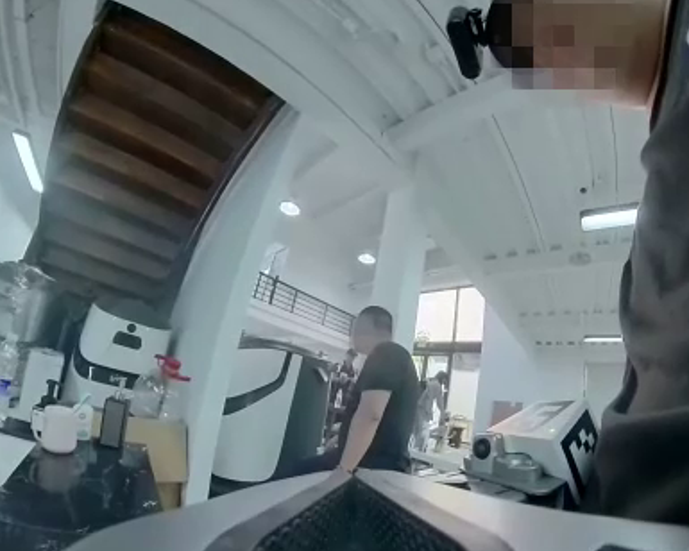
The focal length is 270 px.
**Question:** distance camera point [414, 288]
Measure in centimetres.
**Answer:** Maybe 167.3 cm.

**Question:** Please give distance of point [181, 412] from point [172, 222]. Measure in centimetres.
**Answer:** It's about 155.1 cm.

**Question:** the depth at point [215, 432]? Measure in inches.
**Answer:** It's 36.1 in away.

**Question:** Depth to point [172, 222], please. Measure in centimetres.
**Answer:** Roughly 198.4 cm.

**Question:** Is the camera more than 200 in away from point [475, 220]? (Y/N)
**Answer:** N.

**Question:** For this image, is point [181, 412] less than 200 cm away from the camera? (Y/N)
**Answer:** Y.

